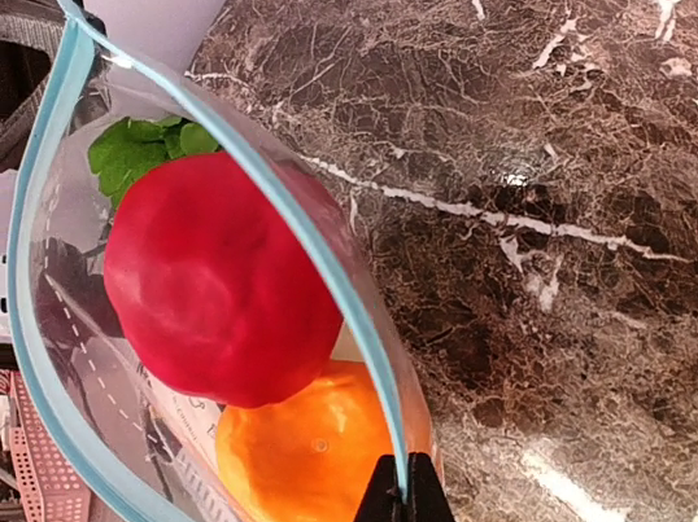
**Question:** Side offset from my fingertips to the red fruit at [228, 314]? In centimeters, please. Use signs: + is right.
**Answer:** -4.0

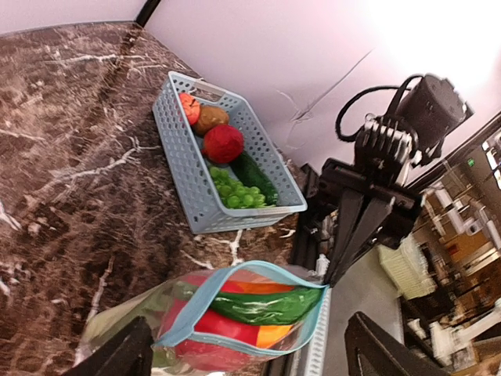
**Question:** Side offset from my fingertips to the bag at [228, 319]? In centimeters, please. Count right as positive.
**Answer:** -1.0

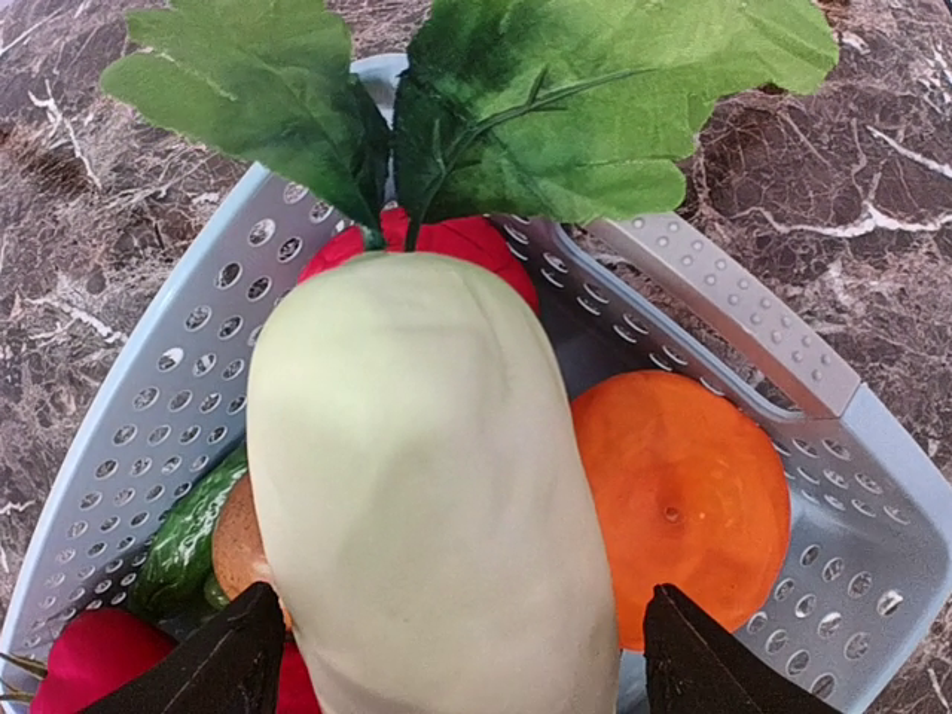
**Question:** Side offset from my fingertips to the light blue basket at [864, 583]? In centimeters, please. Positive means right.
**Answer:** 11.3

